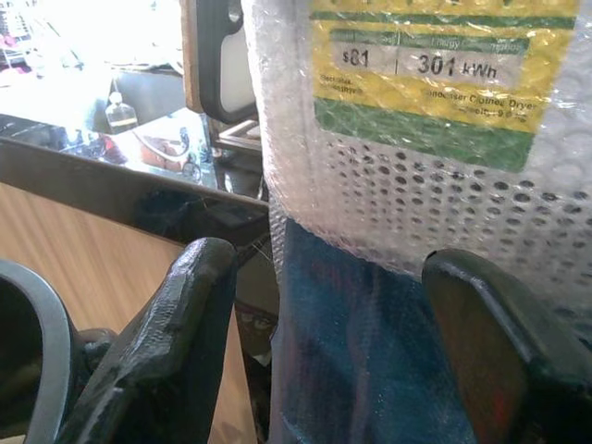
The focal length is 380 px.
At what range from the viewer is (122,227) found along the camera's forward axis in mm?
589

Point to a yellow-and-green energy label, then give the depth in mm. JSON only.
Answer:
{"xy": [421, 68], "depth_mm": 127}

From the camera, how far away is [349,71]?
0.474ft

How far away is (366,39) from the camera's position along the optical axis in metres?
0.13

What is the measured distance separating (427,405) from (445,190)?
0.460 feet

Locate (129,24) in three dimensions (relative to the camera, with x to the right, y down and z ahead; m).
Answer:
(-0.443, -0.522, 1.010)

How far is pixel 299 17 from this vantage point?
0.15 metres

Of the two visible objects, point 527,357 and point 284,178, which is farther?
point 284,178

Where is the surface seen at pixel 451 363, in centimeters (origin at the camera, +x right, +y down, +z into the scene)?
(3.7, 3.4, 8.8)

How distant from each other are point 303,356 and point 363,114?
215 millimetres

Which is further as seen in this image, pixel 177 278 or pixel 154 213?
pixel 154 213

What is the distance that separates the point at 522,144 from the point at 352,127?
6.3 centimetres

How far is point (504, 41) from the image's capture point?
10.8cm

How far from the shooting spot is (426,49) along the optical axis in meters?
0.12

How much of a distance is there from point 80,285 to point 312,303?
2.366 ft

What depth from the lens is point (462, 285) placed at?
0.08 metres

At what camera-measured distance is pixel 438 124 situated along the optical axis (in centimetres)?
13.3

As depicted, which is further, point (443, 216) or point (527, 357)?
point (443, 216)
